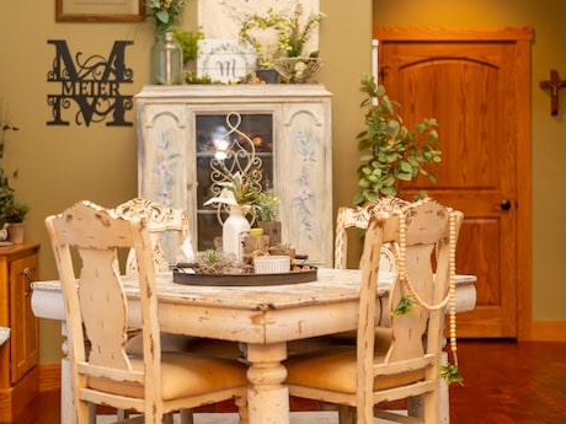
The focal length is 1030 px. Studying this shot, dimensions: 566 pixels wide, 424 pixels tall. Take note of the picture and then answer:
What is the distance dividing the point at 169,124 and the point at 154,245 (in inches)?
36.6

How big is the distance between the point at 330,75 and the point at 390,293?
2779 millimetres

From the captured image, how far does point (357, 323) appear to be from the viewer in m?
3.10

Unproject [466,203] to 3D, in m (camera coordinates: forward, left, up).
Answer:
(7.40, -1.32, 0.06)

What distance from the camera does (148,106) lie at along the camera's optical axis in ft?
17.1

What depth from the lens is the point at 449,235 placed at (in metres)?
3.21

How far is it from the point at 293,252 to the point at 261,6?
240 cm

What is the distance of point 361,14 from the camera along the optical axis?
5.75m

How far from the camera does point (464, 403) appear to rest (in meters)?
5.20

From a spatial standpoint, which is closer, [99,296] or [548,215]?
[99,296]

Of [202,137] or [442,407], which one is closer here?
[442,407]

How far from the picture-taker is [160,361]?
3094 mm

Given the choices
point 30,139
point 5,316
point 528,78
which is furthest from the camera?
point 528,78

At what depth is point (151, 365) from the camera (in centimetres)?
296

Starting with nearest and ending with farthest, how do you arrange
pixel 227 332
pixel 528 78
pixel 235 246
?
1. pixel 227 332
2. pixel 235 246
3. pixel 528 78

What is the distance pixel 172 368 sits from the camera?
10.2 feet

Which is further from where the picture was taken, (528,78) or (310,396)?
(528,78)

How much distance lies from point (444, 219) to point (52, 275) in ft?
10.2

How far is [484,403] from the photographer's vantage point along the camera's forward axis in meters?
5.19

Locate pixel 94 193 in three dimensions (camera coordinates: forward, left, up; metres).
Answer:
(5.78, 1.07, 0.10)

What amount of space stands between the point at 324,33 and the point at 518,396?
87.5 inches

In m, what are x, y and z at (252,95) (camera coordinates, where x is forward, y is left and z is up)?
(5.24, 0.15, 0.60)

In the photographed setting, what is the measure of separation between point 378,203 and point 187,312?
163 cm
